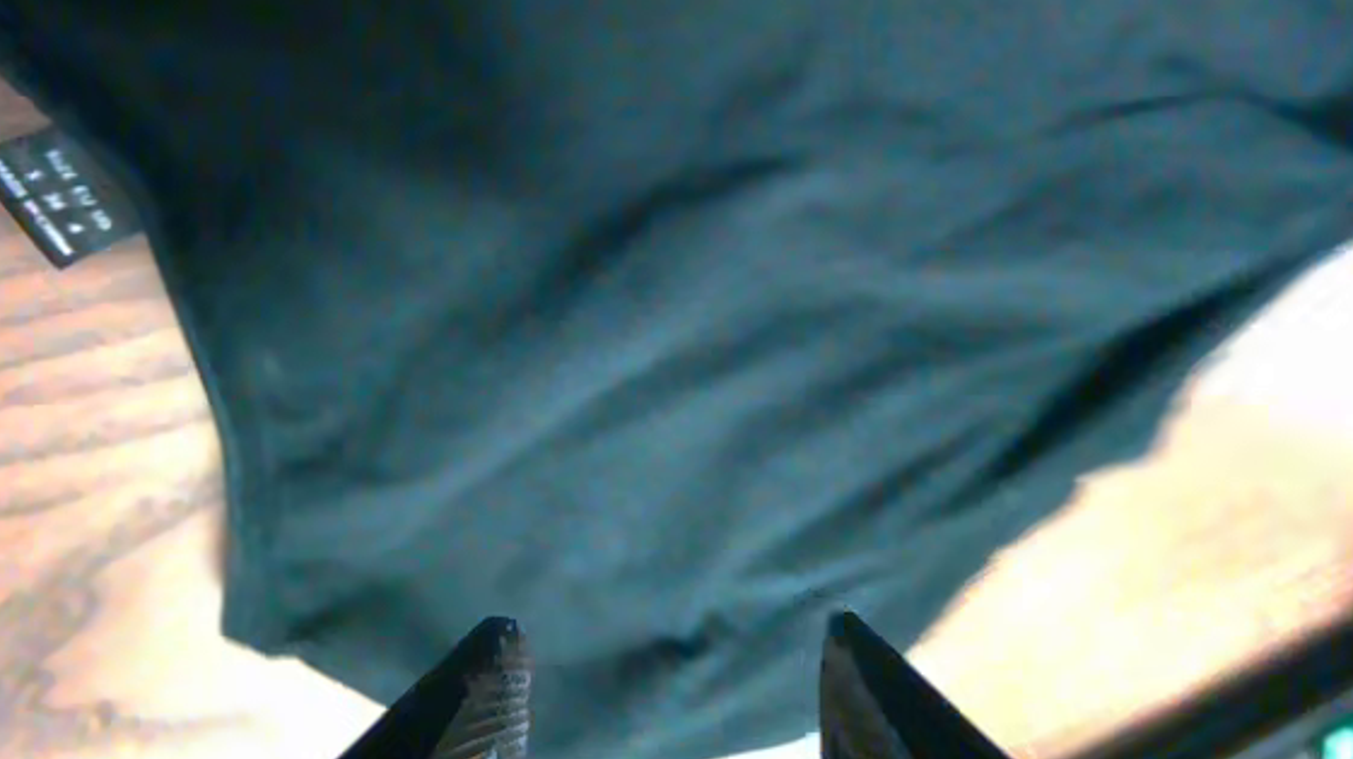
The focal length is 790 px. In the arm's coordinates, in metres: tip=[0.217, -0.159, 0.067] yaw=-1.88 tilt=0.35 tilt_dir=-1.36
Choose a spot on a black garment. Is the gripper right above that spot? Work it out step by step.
Black garment: pixel (712, 251)
Where the gripper would land: (539, 434)
Gap right in the image ≈ 0.038 m
Gap up in the image ≈ 0.038 m
Image right, in the arm's axes = (cos(yaw), sin(yaw)) = (cos(-1.88), sin(-1.88)) = (-0.304, -0.953)
Image up, in the arm's axes = (-sin(yaw), cos(yaw)) = (0.953, -0.304)
Move = gap right × image right + gap up × image up = 0.038 × (-0.304, -0.953) + 0.038 × (0.953, -0.304) = (0.025, -0.048) m
Goal = tip + move = (0.217, -0.159) + (0.025, -0.048) = (0.242, -0.207) m
Distance to move = √(0.025² + (-0.048)²) = 0.054 m
Lined up (within 0.02 m)? 0.054 ≥ 0.02, so no
